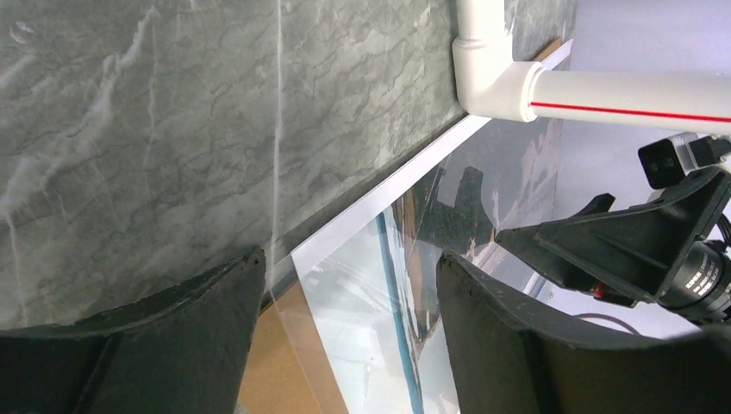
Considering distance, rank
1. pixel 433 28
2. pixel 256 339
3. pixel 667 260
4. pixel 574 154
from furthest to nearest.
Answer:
pixel 574 154 > pixel 667 260 > pixel 433 28 > pixel 256 339

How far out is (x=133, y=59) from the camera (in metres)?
0.10

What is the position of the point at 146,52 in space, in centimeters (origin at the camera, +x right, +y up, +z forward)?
(-6.1, 4.4, 10.4)

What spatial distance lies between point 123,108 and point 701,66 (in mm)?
532

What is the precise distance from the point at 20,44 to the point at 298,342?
146mm

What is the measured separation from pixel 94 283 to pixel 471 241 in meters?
0.27

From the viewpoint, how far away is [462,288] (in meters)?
0.11

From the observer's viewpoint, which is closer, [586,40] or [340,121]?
[340,121]

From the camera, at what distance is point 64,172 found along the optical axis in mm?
96

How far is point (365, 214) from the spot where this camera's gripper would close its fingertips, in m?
0.05

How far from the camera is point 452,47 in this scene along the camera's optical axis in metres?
0.22

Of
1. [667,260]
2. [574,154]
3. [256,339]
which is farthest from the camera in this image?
[574,154]

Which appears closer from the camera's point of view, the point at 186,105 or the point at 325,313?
the point at 186,105

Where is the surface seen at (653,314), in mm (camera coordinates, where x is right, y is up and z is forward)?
(447, -162, 568)

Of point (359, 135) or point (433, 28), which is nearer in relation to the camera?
point (359, 135)

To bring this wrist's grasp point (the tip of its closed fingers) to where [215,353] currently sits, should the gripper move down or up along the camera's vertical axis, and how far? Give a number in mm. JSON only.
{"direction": "down", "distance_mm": 21}

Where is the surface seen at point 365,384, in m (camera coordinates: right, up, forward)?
(0.001, -0.109, 0.232)

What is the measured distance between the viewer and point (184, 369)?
0.273 ft

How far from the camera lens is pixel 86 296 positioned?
10.7 centimetres

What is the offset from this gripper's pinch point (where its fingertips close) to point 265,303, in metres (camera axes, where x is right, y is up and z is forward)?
(-0.037, -0.023, 0.010)

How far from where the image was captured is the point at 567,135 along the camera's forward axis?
1.665ft

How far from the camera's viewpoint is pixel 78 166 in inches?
3.87

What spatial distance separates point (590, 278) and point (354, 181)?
0.816 ft

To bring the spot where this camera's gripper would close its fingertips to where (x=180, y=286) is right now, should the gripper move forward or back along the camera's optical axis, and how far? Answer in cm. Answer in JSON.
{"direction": "back", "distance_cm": 5.1}

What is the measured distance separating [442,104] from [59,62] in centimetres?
19.0

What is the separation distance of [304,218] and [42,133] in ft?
0.31

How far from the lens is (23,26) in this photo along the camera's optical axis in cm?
8.5
